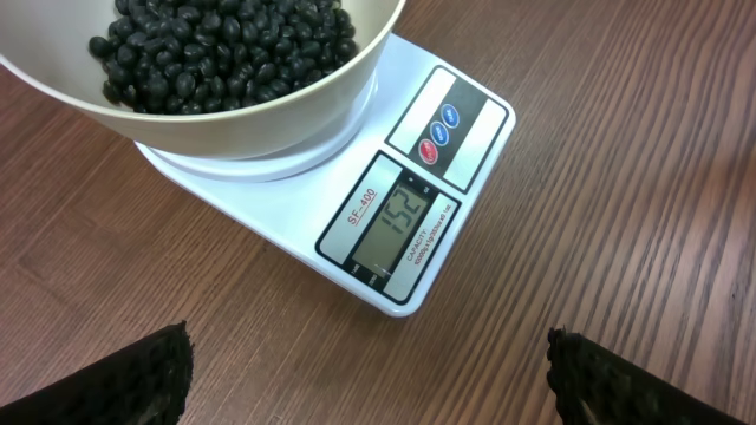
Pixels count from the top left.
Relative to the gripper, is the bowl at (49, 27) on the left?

Yes

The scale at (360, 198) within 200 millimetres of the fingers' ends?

Yes

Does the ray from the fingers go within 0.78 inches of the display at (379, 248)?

No

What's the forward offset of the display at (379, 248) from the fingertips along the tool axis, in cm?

10.4 centimetres

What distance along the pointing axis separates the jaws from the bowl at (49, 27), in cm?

11.3 centimetres

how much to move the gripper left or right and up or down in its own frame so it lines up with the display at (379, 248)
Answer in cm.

0.1 centimetres to the right, then 3.4 centimetres down

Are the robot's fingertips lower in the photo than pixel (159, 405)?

No

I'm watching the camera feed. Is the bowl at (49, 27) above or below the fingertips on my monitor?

Above

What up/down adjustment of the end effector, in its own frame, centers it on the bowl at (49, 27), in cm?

7.2 centimetres up

